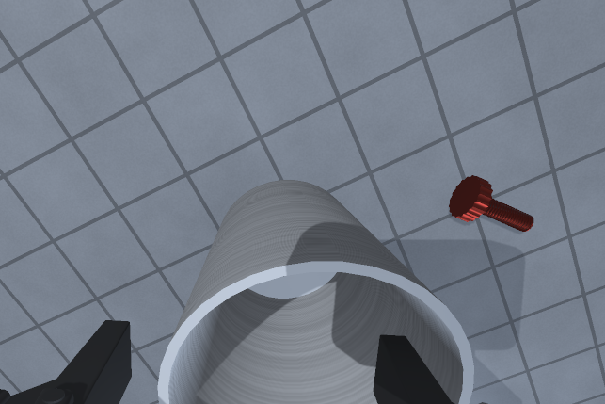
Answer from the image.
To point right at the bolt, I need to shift 0.09 meters to the right and 0.03 meters up.
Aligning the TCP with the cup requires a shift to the right.
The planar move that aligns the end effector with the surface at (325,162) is 0.03 meters to the right and 0.05 meters up.
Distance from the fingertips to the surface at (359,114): 0.11 meters.
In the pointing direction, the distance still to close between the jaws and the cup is 0.07 meters.
